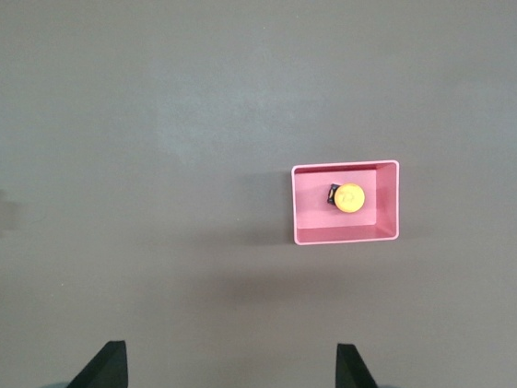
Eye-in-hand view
Side of the yellow button at (349, 197) with respect to the end effector: left or right? right
Horizontally speaking, is the pink bin at (321, 223) right of the tool tip? Yes.
How deep is the pink bin at (321, 223) relative to the fingertips, in the gripper's pointing direction in centimeters? A rough figure will do. Number only. 40
Which vertical adjustment, up or down in the camera picture, aims the jaws straight at the yellow button at (349, 197)? up
